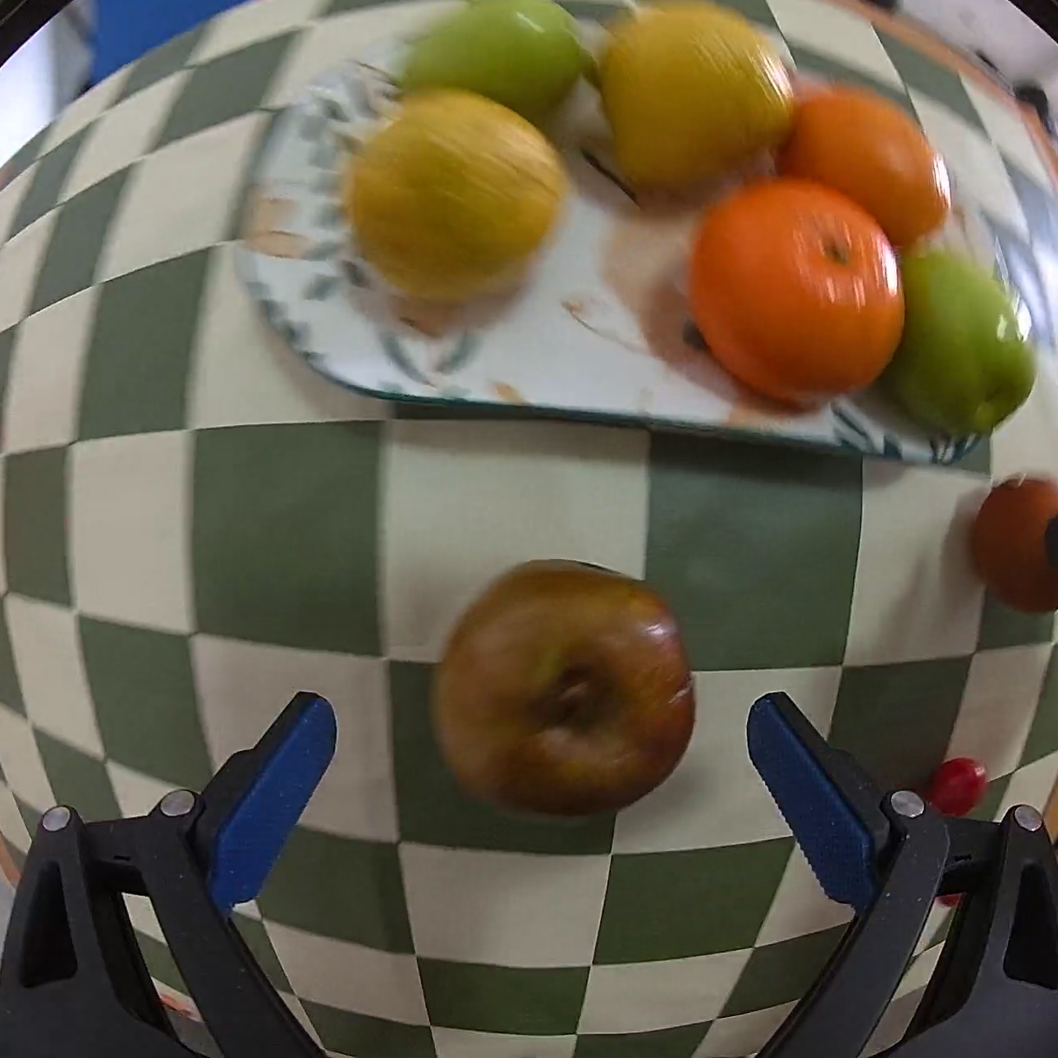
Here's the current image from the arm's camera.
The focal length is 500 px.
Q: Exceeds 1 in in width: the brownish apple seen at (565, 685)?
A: Yes
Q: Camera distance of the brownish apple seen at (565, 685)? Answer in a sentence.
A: Seen from the camera, the brownish apple seen at (565, 685) lies at a depth of 3.9 in.
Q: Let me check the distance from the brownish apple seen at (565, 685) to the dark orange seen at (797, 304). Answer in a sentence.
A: The estimated distance from the dark orange seen at (797, 304) to the brownish apple seen at (565, 685) is 3.8 in.
